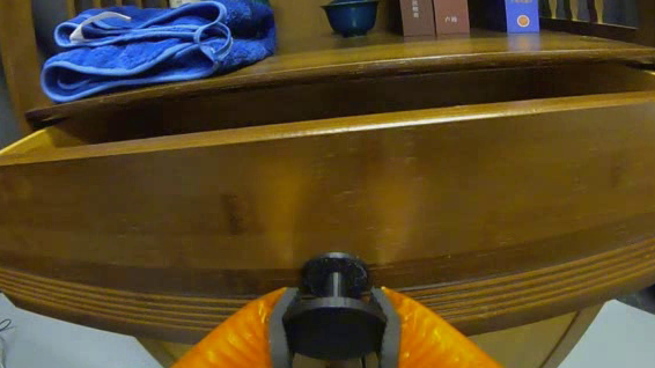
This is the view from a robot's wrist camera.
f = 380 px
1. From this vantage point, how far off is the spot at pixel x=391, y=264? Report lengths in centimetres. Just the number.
14
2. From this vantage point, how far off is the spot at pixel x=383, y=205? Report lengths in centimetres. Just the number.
13
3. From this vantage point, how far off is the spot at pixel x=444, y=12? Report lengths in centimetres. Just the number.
35
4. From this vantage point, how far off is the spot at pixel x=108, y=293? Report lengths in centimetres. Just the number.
16
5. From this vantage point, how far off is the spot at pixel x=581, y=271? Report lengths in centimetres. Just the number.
14
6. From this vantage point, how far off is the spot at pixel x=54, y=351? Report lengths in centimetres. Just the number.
38
